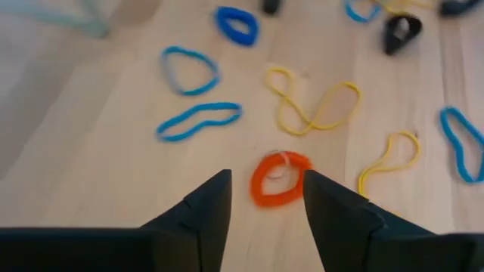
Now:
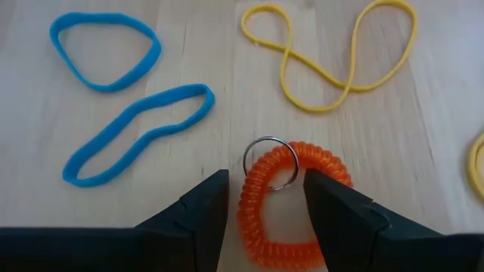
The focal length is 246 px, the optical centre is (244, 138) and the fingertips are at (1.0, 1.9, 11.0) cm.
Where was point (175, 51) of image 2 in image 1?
[226, 82]
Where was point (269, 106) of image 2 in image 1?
[269, 124]
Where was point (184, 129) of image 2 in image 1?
[222, 124]
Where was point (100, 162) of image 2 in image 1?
[175, 129]
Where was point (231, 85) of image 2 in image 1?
[252, 108]
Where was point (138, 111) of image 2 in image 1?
[200, 109]
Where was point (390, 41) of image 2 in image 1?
[343, 107]
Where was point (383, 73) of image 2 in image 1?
[332, 122]
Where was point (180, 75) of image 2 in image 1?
[226, 96]
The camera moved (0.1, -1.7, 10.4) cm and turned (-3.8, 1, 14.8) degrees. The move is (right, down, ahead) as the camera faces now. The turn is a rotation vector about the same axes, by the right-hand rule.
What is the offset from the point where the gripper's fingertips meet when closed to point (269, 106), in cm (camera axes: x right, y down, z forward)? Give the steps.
In image 1: (269, 124)
Lens distortion: small
Corrected for the turn = (269, 124) rotated by (3.8, -1, -14.8) degrees = (258, 102)
Parallax in x = 258 - 269 = -11 px
Pixels from centre = 258 - 244 = 14 px
Depth = (focal length * move right - pixels from centre * move ahead) / parallax = (246 * 0.1 - 14 * 10.4) / (-11) = (24.6 - 145.6) / (-11) = -121 / (-11) = 11.0 cm
Right of the camera = (x - centre x) * depth / focal length = (269 - 244) * 11.0 / 246 = 1.1 cm
Down from the camera = (y - centre y) * depth / focal length = (106 - 138) * 11.0 / 246 = -1.4 cm
Offset = (right, down, depth) - fingertips = (1.1, -1.4, 11.0) - (1.0, 1.9, 11.0) = (0.1, -3.3, 0.0) cm
Between the fingers? no
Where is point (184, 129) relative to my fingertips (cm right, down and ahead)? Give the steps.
In image 1: (222, 124)
Lens distortion: small
Corrected for the turn = (222, 124) rotated by (3.8, -1, -14.8) degrees = (213, 114)
Parallax in x = 213 - 184 = 29 px
Pixels from centre = 213 - 244 = -31 px
Depth = (focal length * move right - pixels from centre * move ahead) / parallax = (246 * 0.1 - (-31) * 10.4) / 29 = (24.6 - (-322.4)) / 29 = 347 / 29 = 12.0 cm
Right of the camera = (x - centre x) * depth / focal length = (184 - 244) * 12.0 / 246 = -2.9 cm
Down from the camera = (y - centre y) * depth / focal length = (129 - 138) * 12.0 / 246 = -0.4 cm
Offset = (right, down, depth) - fingertips = (-2.9, -0.4, 12.0) - (1.0, 1.9, 11.0) = (-3.9, -2.3, 1.0) cm
Between the fingers? no
